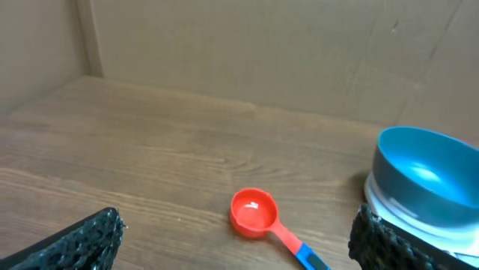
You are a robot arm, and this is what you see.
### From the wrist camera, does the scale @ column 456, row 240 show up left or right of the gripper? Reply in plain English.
To grasp the scale @ column 456, row 240, the jaws have to slide right.

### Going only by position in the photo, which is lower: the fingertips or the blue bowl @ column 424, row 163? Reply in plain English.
The fingertips are lower in the photo.

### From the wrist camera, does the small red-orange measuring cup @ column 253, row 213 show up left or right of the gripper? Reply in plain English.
To grasp the small red-orange measuring cup @ column 253, row 213, the jaws have to slide right.

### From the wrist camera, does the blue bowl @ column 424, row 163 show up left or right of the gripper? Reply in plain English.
To grasp the blue bowl @ column 424, row 163, the jaws have to slide right.

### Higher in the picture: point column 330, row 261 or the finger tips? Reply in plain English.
The finger tips are higher in the picture.

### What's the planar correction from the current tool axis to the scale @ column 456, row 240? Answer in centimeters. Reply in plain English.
The in-plane displacement from the gripper axis to the scale @ column 456, row 240 amounts to 28.5cm to the right and 19.1cm down.

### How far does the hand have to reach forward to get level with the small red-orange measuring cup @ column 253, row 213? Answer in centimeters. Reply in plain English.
The approach depth from the fingertips to the small red-orange measuring cup @ column 253, row 213 is about 18.7cm.

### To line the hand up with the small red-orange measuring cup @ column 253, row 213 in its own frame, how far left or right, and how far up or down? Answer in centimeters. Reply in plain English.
The alignment correction needed for the small red-orange measuring cup @ column 253, row 213 in the tool frame is 1.8cm to the right and 17.5cm down.

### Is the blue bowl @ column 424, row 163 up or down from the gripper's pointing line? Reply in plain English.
In the tool frame, pointing straight at the blue bowl @ column 424, row 163 requires the gripper to move down.

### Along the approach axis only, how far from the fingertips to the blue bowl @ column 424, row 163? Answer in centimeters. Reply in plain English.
Ignoring sideways offset, the blue bowl @ column 424, row 163 is ahead of the fingertips along the tool axis by 27.3cm.

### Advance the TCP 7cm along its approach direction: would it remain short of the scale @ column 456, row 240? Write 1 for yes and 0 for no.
1

